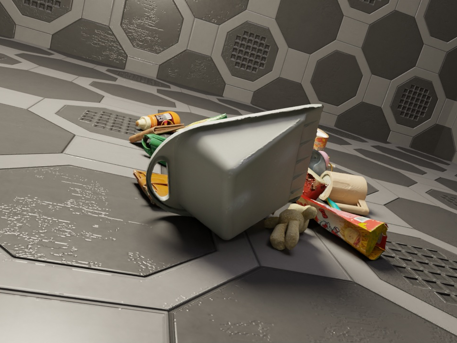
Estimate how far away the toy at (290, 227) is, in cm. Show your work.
Edge pixels: (267, 218), (313, 218)
True size: about 8.6 cm
Size in the image = 313 - 267 = 46 px
Focal length: about 440 px
Distance = focal length * true size / size in the image = 440 * 8.6 / 46 = 82.3 cm
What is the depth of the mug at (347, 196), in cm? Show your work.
Edge pixels: (319, 195), (366, 195)
True size: about 12.3 cm
Size in the image = 366 - 319 = 47 px
Distance = focal length * true size / size in the image = 440 * 12.3 / 47 = 115.1 cm
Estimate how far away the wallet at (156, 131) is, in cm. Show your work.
Edge pixels: (128, 139), (183, 123)
True size: about 14.9 cm
Size in the image = sqrt((183 - 128)^2 + (139 - 123)^2) = 57 px
Distance = focal length * true size / size in the image = 440 * 14.9 / 57 = 115.0 cm
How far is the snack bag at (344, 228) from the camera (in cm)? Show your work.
Edge pixels: (301, 196), (383, 251)
True size: about 20.1 cm
Size in the image = sqrt((383 - 301)^2 + (251 - 196)^2) = 99 px
Distance = focal length * true size / size in the image = 440 * 20.1 / 99 = 89.3 cm
